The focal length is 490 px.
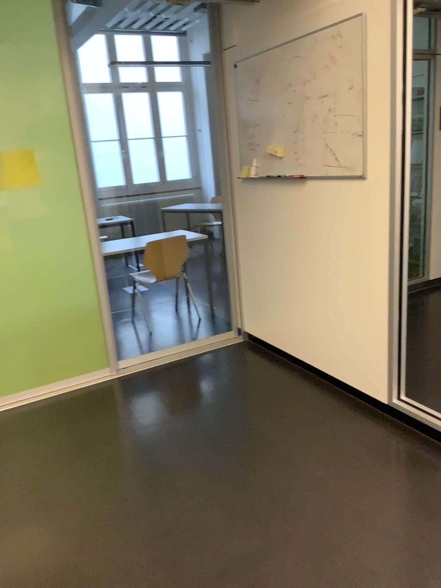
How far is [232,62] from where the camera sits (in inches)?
132

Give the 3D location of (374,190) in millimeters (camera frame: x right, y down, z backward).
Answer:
(772, -483, -2443)

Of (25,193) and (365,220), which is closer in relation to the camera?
(365,220)

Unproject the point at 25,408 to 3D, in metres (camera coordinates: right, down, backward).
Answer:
(-1.23, 0.77, -3.11)

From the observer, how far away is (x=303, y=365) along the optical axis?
3311mm

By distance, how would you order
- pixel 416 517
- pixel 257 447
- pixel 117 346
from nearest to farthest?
pixel 416 517, pixel 257 447, pixel 117 346

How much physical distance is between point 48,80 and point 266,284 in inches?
76.4

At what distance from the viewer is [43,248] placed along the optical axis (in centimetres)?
315

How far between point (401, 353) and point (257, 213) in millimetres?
1429

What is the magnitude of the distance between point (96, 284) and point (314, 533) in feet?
7.00

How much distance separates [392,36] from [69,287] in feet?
7.77

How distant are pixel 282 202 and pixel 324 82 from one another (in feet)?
2.60

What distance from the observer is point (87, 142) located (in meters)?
3.18

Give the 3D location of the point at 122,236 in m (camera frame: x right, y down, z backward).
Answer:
(-0.96, -0.50, -4.79)

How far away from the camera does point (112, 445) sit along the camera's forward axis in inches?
104

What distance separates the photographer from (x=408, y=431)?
2520 mm

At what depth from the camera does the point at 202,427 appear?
9.00ft

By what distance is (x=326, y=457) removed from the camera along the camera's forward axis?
238 centimetres

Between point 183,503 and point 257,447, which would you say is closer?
point 183,503

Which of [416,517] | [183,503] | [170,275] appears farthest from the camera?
[170,275]

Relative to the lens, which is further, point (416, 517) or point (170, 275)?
point (170, 275)

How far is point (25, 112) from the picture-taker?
2945mm

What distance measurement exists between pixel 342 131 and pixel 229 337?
1.96m
